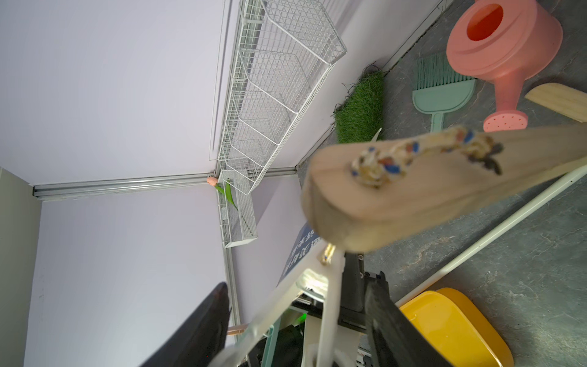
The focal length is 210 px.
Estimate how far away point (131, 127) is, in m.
0.52
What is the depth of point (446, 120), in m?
0.43
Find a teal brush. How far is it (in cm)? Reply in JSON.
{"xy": [443, 89], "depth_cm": 42.4}
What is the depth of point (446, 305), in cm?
45.8
